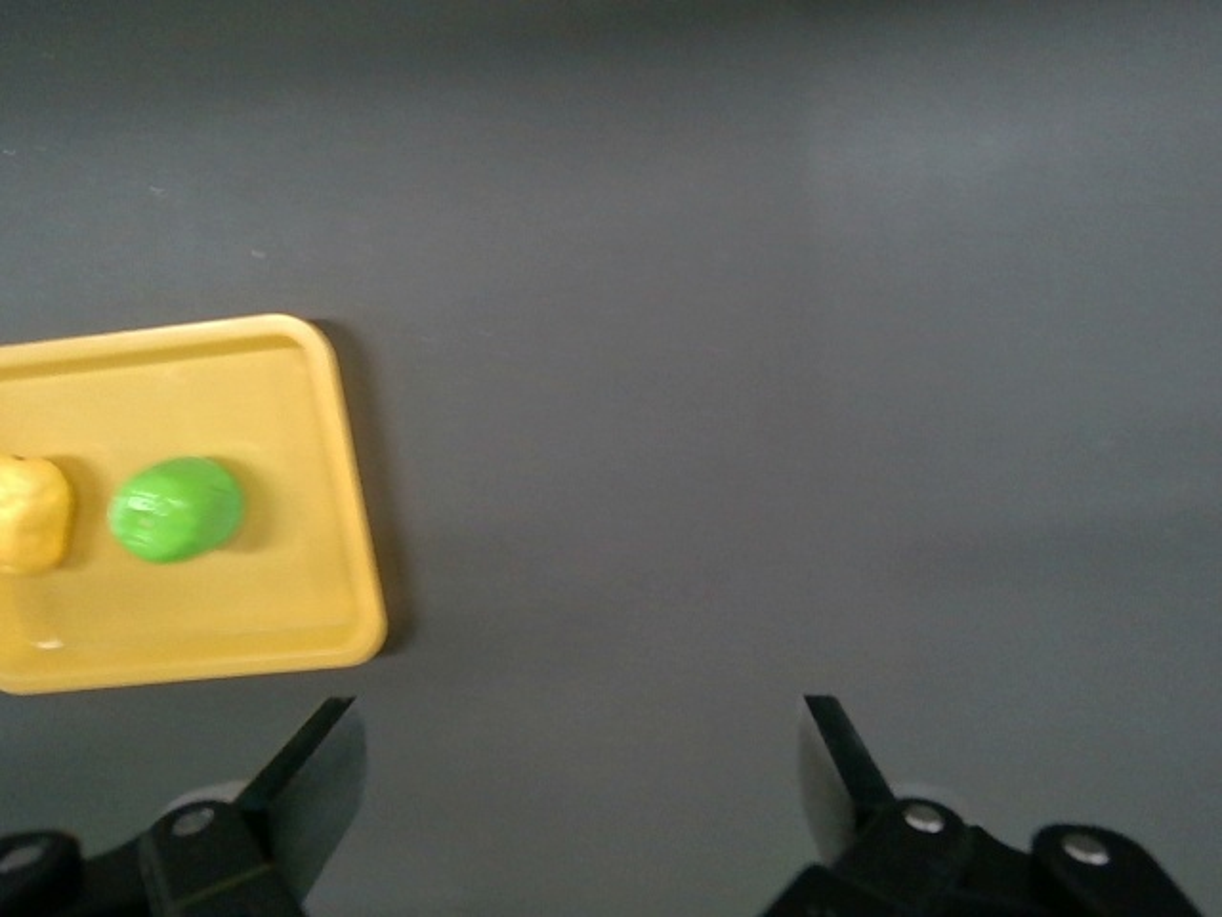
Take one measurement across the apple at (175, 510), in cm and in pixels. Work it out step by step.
Actual size: about 7.1 cm
Opposite edges: (158, 463), (193, 556)
Apparent size = sqrt((193 - 158)^2 + (556 - 463)^2) = 99 px
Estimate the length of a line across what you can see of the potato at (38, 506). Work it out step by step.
Actual size: about 9.0 cm
Opposite edges: (38, 457), (38, 574)
Apparent size = 574 - 457 = 117 px
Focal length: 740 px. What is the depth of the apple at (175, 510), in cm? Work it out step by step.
Depth = focal length * actual size / apparent size = 740 * 7.1 / 99 = 53.1 cm
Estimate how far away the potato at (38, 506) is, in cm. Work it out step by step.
Depth = focal length * actual size / apparent size = 740 * 9.0 / 117 = 56.9 cm
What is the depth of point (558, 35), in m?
0.493
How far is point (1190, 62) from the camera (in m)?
0.484
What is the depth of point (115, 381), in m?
0.550
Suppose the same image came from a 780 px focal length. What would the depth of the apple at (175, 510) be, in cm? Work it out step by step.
Depth = focal length * actual size / apparent size = 780 * 7.1 / 99 = 55.9 cm
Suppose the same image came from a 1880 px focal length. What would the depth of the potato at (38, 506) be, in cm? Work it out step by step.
Depth = focal length * actual size / apparent size = 1880 * 9.0 / 117 = 144.6 cm
